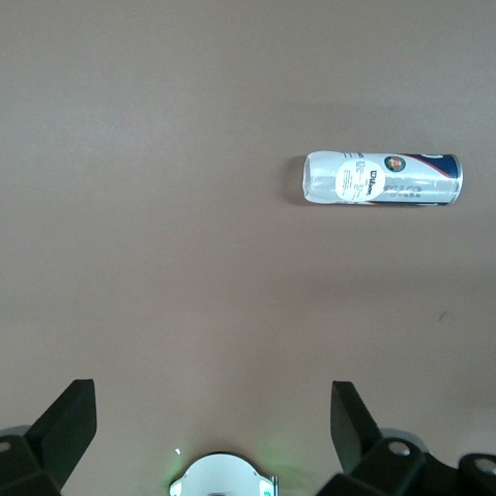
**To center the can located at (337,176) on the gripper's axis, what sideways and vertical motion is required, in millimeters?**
right by 144 mm and up by 132 mm

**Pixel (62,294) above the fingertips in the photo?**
yes

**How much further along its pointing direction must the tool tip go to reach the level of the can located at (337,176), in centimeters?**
around 39.7 cm

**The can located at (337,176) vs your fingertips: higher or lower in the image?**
higher

